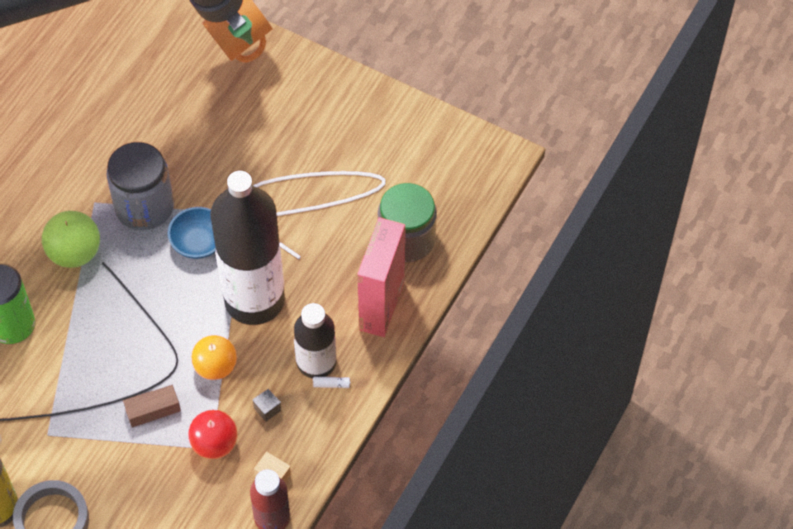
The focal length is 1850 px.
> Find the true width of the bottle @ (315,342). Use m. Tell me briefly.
That'd be about 0.05 metres.
